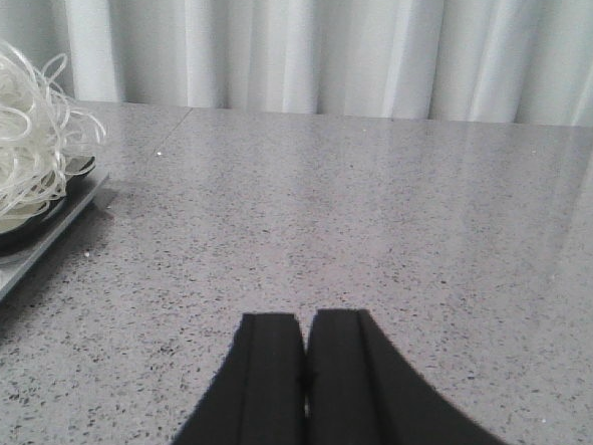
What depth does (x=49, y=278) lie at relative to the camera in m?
0.290

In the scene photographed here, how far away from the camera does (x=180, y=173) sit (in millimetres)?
449

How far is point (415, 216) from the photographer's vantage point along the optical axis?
1.291 feet

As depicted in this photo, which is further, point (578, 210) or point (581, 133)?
point (581, 133)

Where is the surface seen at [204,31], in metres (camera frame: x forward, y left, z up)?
(0.638, 0.120, 0.247)

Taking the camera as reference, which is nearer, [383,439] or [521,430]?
[383,439]

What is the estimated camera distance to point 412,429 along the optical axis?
0.224 feet

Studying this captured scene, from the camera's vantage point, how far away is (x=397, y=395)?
0.250 ft

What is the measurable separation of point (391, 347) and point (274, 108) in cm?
62.5

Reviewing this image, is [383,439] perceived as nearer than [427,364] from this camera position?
Yes

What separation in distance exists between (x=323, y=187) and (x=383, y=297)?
0.167m

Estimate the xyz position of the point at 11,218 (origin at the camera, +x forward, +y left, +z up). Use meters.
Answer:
(0.279, 0.160, 0.002)

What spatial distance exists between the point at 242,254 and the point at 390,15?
454mm

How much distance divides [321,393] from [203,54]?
2.083 ft

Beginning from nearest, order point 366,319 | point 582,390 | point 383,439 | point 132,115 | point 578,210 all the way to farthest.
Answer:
point 383,439 < point 366,319 < point 582,390 < point 578,210 < point 132,115

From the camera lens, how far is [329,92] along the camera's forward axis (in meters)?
0.688

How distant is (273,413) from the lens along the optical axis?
2.96 inches

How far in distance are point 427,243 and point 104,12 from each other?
515 mm

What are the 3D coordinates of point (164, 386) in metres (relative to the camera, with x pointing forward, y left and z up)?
(0.221, 0.059, -0.072)

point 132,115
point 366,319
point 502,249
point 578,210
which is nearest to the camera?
point 366,319

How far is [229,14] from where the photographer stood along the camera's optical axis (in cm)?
64.5

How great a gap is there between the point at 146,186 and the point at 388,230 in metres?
0.205

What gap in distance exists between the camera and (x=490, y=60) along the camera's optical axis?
0.658m
